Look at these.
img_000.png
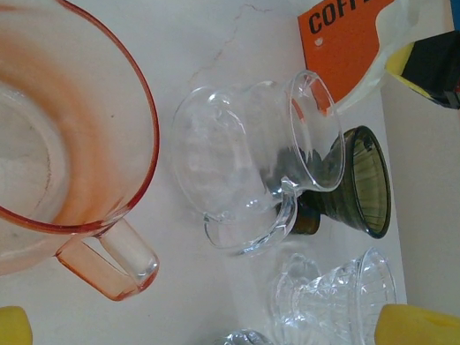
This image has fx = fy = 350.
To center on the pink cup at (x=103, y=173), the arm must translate left.
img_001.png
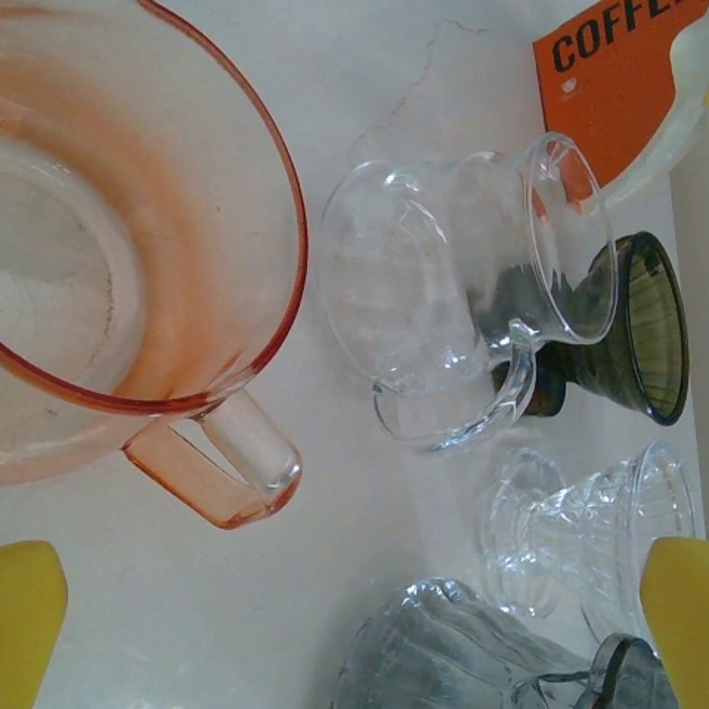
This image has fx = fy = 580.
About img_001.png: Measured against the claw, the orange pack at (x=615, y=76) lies right.
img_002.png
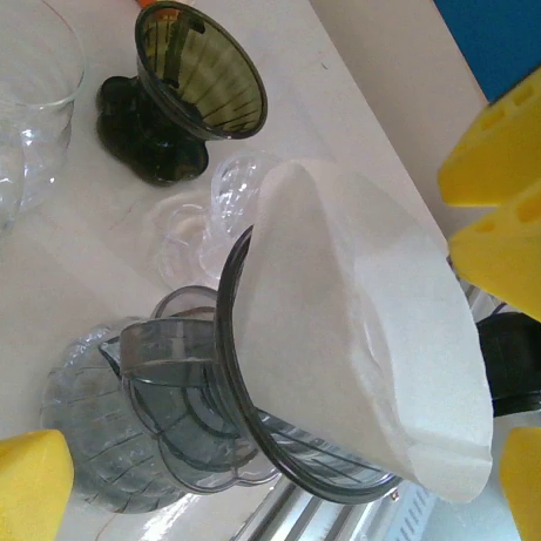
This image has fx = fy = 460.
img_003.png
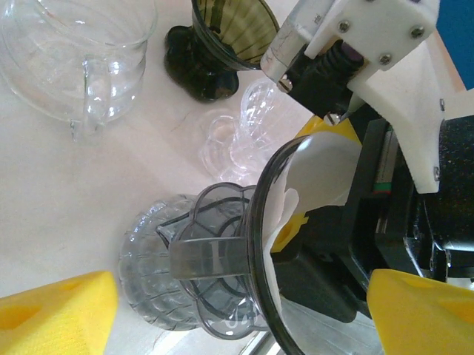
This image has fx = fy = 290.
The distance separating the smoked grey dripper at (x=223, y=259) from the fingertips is 1.7 cm.
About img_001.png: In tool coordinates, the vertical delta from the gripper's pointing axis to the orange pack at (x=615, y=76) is 7.3 cm up.
